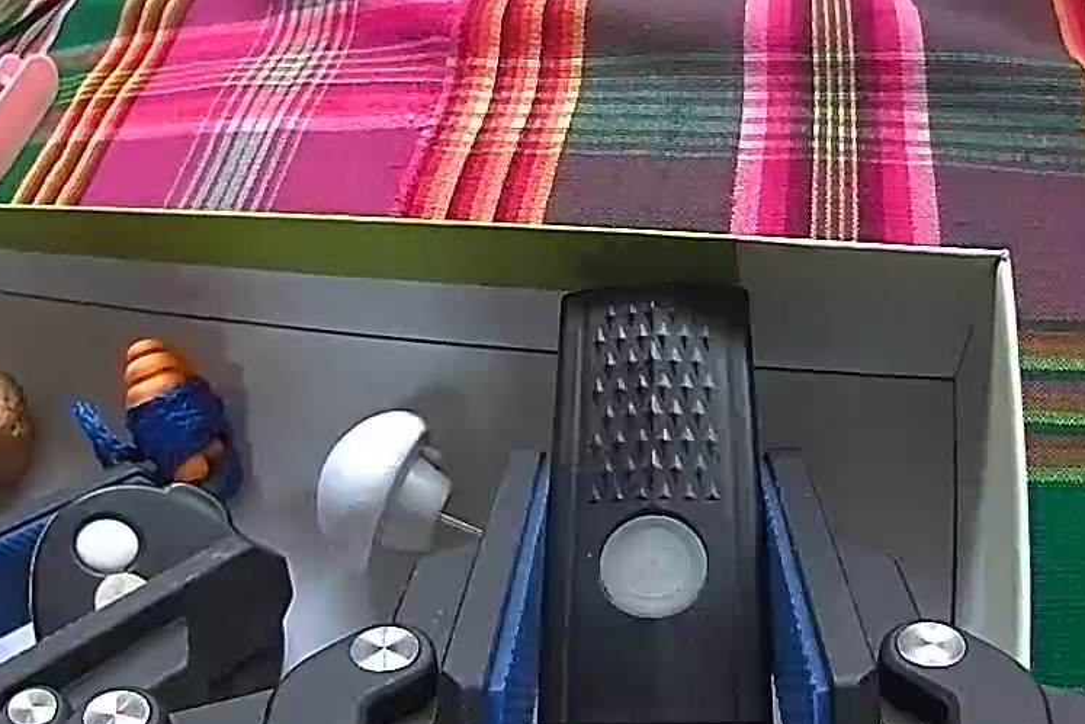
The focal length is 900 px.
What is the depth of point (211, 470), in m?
0.142
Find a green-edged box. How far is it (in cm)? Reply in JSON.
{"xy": [1001, 428], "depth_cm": 10.7}
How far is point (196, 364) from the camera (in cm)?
16.4
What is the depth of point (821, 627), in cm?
8.1
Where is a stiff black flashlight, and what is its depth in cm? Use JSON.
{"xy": [655, 515], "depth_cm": 10.6}
